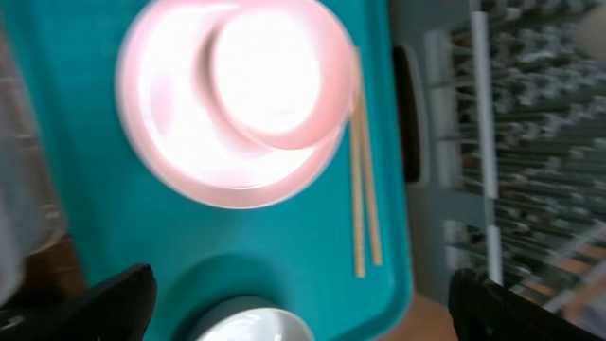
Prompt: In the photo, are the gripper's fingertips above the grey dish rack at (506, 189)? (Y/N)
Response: N.

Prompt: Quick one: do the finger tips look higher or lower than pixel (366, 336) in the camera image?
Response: The finger tips are higher in the camera image.

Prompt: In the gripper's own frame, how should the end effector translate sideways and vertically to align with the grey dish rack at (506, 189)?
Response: Go 273 mm to the right and 131 mm down.

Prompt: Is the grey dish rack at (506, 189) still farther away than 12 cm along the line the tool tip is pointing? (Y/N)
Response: Y

